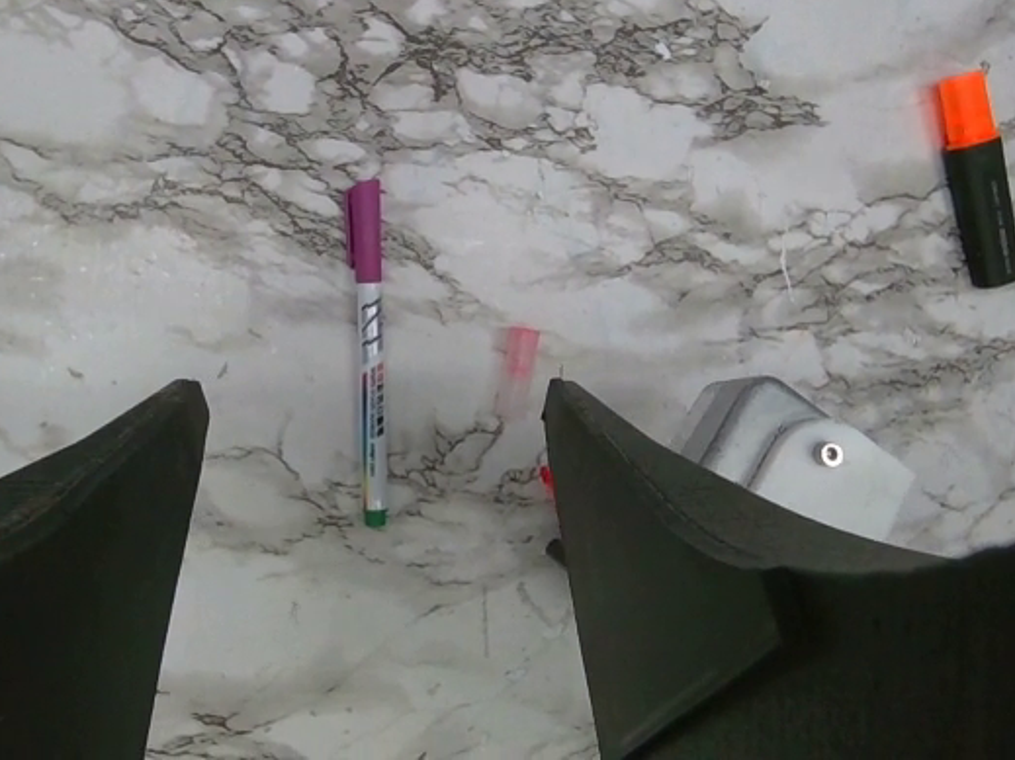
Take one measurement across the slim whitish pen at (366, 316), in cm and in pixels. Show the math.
True size ≈ 14.0 cm
Edge pixels: (363, 182), (372, 526)
Size in pixels = √((372 - 363)² + (526 - 182)²) = 344 px
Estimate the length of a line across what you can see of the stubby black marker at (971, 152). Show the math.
True size ≈ 10.8 cm
Edge pixels: (955, 76), (1000, 286)
Size in pixels = √((1000 - 955)² + (286 - 76)²) = 215 px
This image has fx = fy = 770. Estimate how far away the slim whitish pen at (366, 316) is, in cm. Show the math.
Depth = focal length · true size / size in pixels = 770 · 14.0 / 344 = 31.3 cm
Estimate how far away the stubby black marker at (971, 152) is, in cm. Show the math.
Depth = focal length · true size / size in pixels = 770 · 10.8 / 215 = 38.7 cm
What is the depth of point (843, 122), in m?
0.373
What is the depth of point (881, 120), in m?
0.378
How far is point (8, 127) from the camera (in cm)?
29.0
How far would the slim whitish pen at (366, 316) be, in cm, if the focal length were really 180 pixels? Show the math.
Depth = focal length · true size / size in pixels = 180 · 14.0 / 344 = 7.3 cm
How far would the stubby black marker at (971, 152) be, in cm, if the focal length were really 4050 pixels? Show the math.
Depth = focal length · true size / size in pixels = 4050 · 10.8 / 215 = 203.4 cm
